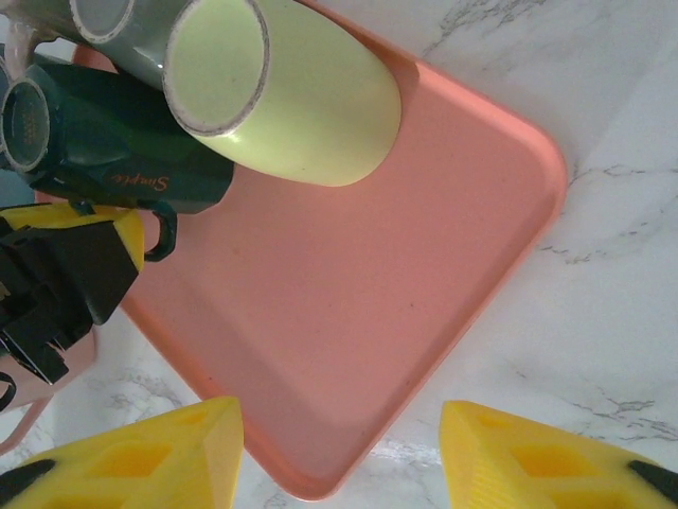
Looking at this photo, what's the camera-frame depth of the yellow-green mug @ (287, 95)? 16.0 centimeters.
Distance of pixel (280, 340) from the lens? 28.4 centimeters.
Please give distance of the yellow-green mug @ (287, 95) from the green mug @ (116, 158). 11.7 centimeters.
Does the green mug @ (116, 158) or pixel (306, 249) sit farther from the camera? Pixel (306, 249).
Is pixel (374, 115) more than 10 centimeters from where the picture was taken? Yes.
